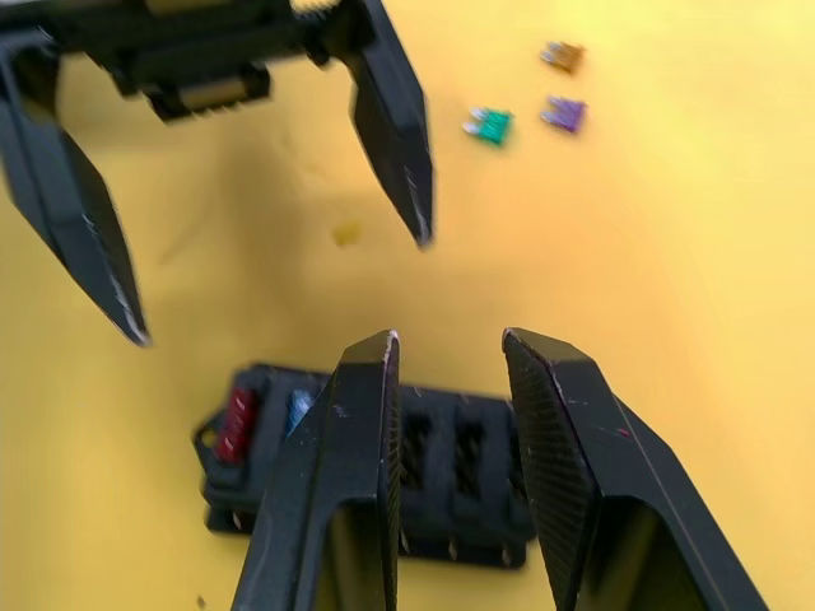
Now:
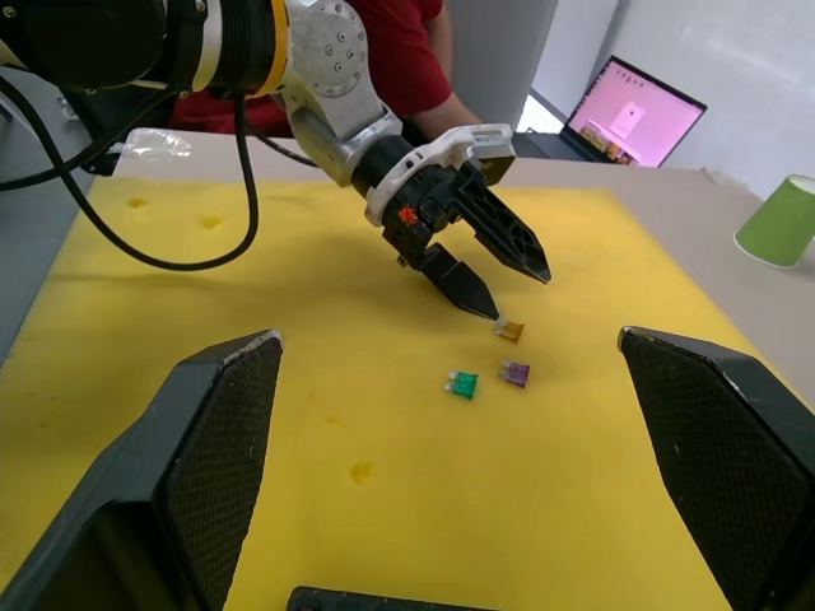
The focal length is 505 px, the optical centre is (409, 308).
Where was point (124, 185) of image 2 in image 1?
out of view
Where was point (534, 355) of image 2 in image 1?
[594, 91]
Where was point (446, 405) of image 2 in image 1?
[465, 152]
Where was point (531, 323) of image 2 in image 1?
[595, 49]
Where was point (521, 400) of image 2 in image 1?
[570, 152]
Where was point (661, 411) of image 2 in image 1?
on the gripper
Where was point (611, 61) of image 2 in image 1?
out of view
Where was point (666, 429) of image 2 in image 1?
on the gripper
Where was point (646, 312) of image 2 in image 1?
[764, 37]
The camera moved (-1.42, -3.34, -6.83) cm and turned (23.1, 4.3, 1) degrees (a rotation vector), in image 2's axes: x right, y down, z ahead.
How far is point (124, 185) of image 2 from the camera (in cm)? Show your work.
Same point in image 1: out of view, so can't triangulate
Estimated depth ≈ 40.1 cm
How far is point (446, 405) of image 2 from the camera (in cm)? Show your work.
Same point in image 1: (465, 152)
Lens distortion: small
Without the rotation = (465, 152) rotated by (-23.1, -4.3, -1) degrees = (424, 360)
Shift in y = 360 - 405 = -45 px
Pixels from centre = 360 - 308 = 52 px
Depth = (focal length · move down - pixels from centre · move ahead) / shift = (505 · (-3.34) - 52 · (-6.83)) / (-45) = (-1686.7 - (-355.16)) / (-45) = -1331.54 / (-45) = 29.6 cm
